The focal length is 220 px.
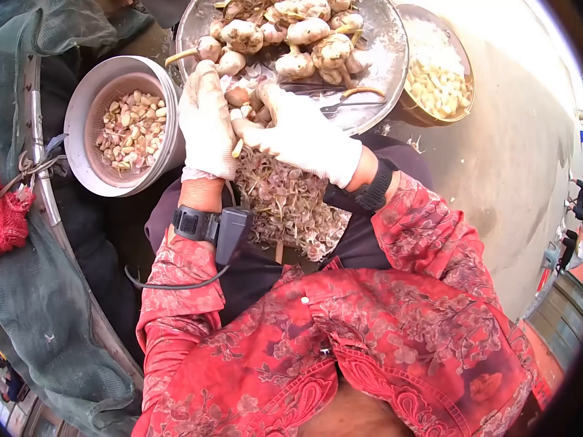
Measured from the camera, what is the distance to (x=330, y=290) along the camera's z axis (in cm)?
28.2

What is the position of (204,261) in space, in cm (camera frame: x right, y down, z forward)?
(-10.5, 5.3, 25.4)

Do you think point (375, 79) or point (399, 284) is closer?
point (399, 284)

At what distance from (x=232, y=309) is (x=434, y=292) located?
1.053 ft

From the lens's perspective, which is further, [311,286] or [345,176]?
[311,286]

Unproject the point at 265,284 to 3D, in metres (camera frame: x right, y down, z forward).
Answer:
(-0.047, 0.123, 0.401)

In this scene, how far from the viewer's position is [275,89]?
0.209 metres

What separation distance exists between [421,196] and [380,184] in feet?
0.187

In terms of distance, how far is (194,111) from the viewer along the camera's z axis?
19.8 cm

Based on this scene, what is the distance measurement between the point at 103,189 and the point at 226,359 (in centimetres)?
43.0

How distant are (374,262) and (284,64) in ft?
1.190

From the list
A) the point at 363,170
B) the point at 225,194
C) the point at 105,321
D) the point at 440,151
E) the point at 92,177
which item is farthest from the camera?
the point at 440,151

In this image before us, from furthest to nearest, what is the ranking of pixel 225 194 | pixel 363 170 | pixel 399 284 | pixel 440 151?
pixel 440 151 → pixel 225 194 → pixel 399 284 → pixel 363 170

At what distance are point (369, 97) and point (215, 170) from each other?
28.6cm

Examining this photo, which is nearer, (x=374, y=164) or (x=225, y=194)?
(x=374, y=164)

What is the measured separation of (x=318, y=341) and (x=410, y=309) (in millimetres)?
104

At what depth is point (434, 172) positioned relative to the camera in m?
0.827

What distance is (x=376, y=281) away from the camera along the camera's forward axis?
0.276 meters

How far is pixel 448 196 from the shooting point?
874mm

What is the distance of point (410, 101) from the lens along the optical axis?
0.358 m

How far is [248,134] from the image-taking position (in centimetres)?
21.7

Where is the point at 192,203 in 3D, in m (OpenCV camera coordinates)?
(-0.110, -0.017, 0.233)

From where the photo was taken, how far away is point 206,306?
0.844ft
